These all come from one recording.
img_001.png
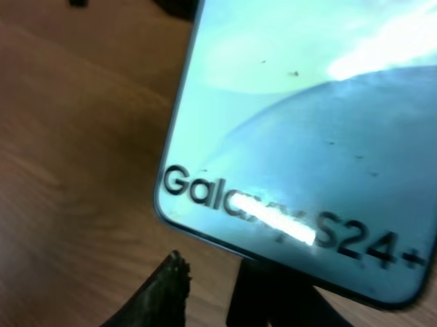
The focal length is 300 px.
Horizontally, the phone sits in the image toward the right.
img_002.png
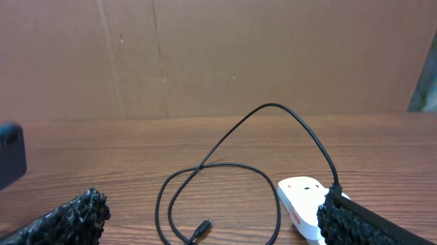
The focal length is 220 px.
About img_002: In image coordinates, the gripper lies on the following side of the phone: right.
